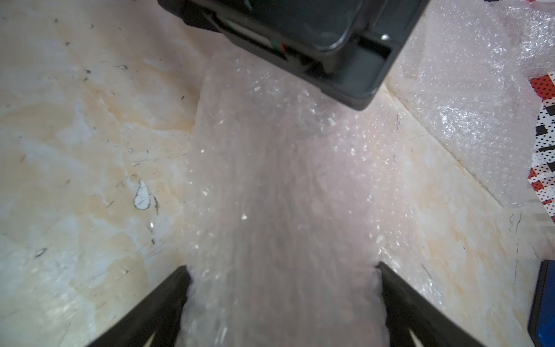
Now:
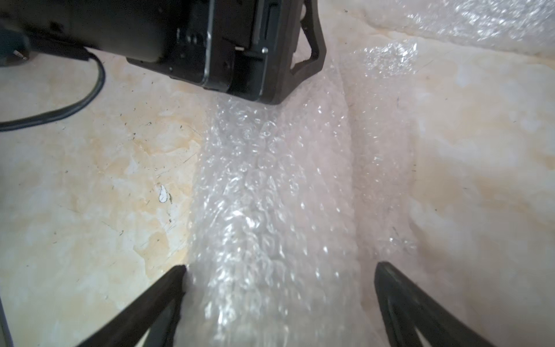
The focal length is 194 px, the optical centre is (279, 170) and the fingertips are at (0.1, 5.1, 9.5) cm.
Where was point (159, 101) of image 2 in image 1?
[146, 38]
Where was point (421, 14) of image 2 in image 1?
[421, 99]
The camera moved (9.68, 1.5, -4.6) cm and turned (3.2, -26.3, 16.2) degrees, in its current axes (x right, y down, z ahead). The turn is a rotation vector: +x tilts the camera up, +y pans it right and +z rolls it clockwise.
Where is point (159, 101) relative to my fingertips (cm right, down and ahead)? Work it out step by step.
In image 1: (146, 38)
Lens distortion: small
Corrected for the turn = (146, 38) rotated by (-3.2, 26.3, -16.2) degrees = (230, 98)
Parallax in x = 230 - 159 = 71 px
Pixels from centre = 230 - 279 = -49 px
Depth = (focal length * move right - pixels from centre * move ahead) / parallax = (194 * 9.68 - (-49) * (-4.6)) / 71 = (1877.92 - 225.4) / 71 = 1652.52 / 71 = 23.3 cm
Right of the camera ≈ -14.4 cm
Down from the camera ≈ -7.8 cm
From the fingertips = (right, down, depth) - fingertips = (-14.4, -7.8, 23.3) - (0.1, 5.1, 9.5) = (-14.5, -12.9, 13.8) cm
Between the fingers? no
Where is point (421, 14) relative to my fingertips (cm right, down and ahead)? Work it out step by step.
In image 1: (421, 99)
Lens distortion: small
Corrected for the turn = (421, 99) rotated by (-3.2, 26.3, -16.2) degrees = (583, -6)
Parallax in x = 583 - 421 = 162 px
Pixels from centre = 583 - 279 = 304 px
Depth = (focal length * move right - pixels from centre * move ahead) / parallax = (194 * 9.68 - 304 * (-4.6)) / 162 = (1877.92 - (-1398.4)) / 162 = 3276.32 / 162 = 20.2 cm
Right of the camera ≈ 14.8 cm
Down from the camera ≈ -15.2 cm
From the fingertips = (right, down, depth) - fingertips = (14.8, -15.2, 20.2) - (0.1, 5.1, 9.5) = (14.7, -20.3, 10.7) cm
Between the fingers? no
